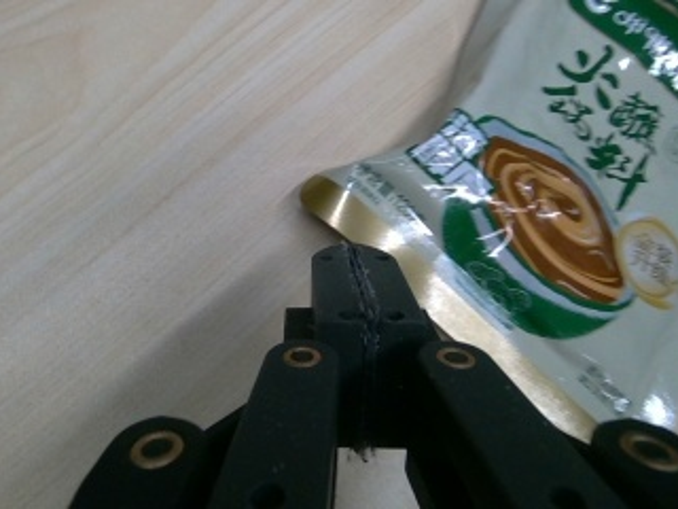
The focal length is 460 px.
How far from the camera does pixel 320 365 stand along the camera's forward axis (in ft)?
0.23

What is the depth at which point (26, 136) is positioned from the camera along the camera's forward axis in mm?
129

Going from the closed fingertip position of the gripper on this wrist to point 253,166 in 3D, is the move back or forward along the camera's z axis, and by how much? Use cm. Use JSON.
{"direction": "forward", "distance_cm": 2.7}

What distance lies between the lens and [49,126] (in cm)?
13.2

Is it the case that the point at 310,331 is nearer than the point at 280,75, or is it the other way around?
the point at 310,331

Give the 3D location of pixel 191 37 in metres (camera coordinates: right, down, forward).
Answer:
(-0.049, -0.073, 0.150)

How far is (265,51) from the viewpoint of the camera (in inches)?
6.07

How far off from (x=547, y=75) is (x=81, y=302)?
0.576 ft

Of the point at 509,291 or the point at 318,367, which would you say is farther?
the point at 509,291

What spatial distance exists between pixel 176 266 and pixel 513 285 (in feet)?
0.33

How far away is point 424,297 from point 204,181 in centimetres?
7.4

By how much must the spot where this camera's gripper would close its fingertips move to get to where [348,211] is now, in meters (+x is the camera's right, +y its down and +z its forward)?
(0.001, -0.021, 0.029)

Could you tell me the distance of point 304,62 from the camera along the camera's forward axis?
0.16m

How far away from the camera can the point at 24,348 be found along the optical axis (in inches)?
4.47

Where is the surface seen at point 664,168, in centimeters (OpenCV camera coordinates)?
(11.7, -3.1, 17.3)

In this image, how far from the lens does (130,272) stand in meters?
0.12

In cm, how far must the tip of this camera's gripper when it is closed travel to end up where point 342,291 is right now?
2.6

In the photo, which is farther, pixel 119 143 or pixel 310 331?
pixel 119 143

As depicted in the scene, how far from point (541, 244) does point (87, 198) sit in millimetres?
139

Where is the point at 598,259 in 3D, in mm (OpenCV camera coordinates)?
(84, 2, 155)

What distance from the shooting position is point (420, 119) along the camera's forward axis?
0.519ft

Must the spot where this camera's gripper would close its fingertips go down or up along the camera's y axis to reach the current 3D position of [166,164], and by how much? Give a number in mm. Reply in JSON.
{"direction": "up", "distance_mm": 35}

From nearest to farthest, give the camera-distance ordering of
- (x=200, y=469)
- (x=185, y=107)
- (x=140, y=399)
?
1. (x=200, y=469)
2. (x=140, y=399)
3. (x=185, y=107)

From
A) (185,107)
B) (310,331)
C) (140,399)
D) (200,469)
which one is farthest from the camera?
(185,107)

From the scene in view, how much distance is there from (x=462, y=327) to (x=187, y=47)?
0.411ft

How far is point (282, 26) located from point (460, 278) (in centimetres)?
10.5

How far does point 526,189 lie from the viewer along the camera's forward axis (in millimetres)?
156
